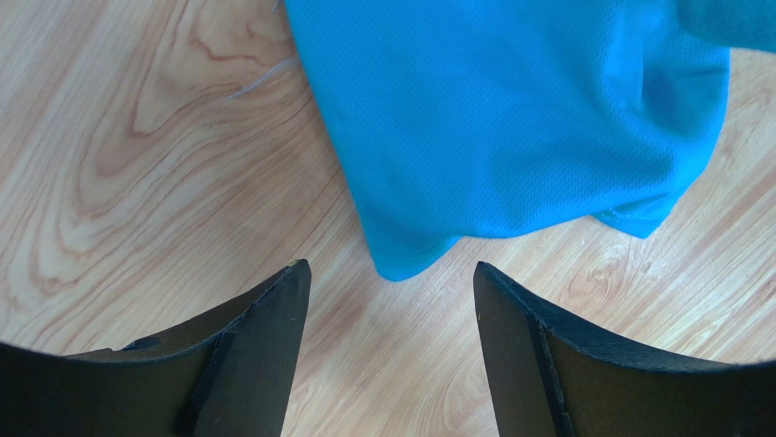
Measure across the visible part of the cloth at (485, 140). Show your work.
Physical size ≈ 15.1 cm
Opposite edges: (331, 140), (716, 140)
Size in the image = 716 - 331 = 385 px
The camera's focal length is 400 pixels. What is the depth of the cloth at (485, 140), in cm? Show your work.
Depth = focal length * physical size / size in the image = 400 * 15.1 / 385 = 15.7 cm
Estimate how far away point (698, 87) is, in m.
0.159
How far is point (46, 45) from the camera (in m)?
0.131
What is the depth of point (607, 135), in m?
0.139
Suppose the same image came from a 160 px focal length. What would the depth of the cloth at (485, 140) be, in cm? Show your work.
Depth = focal length * physical size / size in the image = 160 * 15.1 / 385 = 6.3 cm
